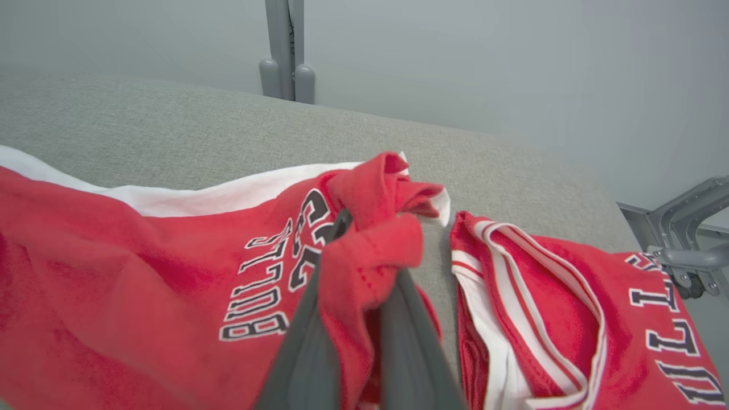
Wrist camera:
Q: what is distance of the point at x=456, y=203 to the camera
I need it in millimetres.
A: approximately 247 mm
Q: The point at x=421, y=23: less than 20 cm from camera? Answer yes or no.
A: no
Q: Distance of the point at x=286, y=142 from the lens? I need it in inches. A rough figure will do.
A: approximately 10 in
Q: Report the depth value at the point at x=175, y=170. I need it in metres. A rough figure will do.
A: approximately 0.22 m
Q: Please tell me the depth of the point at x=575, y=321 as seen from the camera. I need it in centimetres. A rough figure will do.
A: approximately 18 cm
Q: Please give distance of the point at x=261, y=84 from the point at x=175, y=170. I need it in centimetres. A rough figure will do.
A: approximately 40 cm
